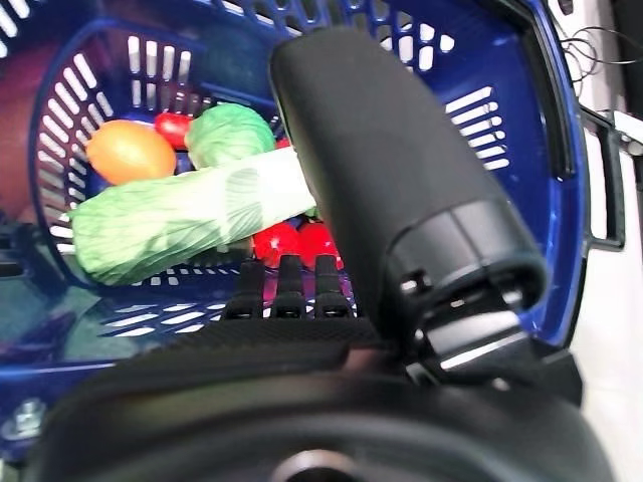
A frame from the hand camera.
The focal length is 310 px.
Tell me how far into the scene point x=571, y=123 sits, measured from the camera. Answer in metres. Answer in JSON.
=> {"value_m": 0.26}
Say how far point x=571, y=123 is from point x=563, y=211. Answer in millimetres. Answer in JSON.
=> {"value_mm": 74}
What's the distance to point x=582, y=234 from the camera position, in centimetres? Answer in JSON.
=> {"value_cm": 25}
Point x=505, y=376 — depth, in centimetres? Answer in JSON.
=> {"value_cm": 5}
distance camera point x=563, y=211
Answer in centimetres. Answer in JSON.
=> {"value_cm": 26}
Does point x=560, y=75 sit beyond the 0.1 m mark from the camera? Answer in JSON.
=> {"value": true}
